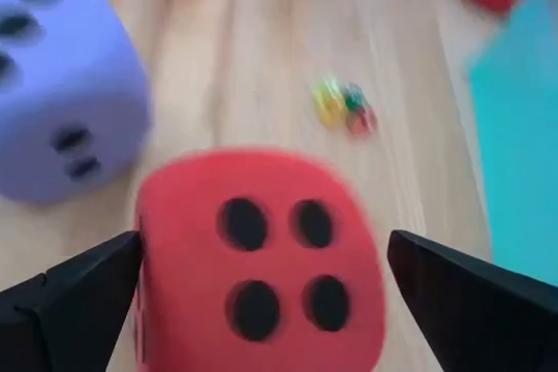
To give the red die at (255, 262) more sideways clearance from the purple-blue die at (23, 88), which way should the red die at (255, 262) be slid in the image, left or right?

right

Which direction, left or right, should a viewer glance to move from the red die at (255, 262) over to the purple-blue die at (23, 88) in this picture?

left

